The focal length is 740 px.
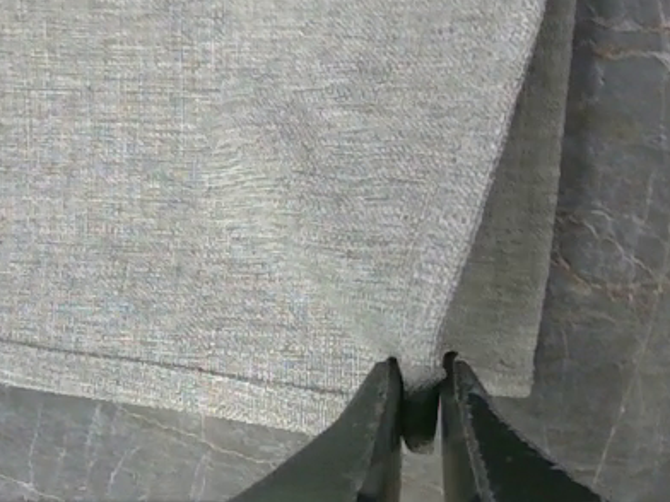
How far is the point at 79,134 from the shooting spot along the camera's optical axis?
20.3cm

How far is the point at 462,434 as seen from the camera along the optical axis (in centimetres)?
10.1

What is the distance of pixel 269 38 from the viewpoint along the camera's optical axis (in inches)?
7.39

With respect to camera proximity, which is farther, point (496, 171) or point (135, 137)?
point (135, 137)

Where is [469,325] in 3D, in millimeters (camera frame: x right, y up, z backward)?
(34, -19, -180)

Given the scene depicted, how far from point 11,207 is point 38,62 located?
3.9 cm

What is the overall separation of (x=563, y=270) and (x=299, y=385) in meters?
0.073

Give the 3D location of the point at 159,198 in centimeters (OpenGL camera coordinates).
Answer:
(-4.4, 1.3, -19.9)

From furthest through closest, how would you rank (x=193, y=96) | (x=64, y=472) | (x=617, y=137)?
(x=64, y=472)
(x=193, y=96)
(x=617, y=137)

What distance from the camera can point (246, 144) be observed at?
19.1 centimetres

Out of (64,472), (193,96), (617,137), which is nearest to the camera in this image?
(617,137)

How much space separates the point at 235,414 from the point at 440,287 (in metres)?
0.065

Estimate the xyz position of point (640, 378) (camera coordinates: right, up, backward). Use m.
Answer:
(0.075, -0.031, -0.173)

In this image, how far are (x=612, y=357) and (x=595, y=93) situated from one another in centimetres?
6.4

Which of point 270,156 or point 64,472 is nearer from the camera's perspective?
point 270,156

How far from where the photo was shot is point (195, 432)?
0.204m

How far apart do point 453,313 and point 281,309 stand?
0.045m

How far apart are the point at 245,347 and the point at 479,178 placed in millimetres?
75

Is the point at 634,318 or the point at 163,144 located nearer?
the point at 634,318

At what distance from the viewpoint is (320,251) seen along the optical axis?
188 mm

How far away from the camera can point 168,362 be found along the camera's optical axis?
202 millimetres

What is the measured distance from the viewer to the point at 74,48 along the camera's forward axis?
20.1 centimetres

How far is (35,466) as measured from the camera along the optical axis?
21.7cm
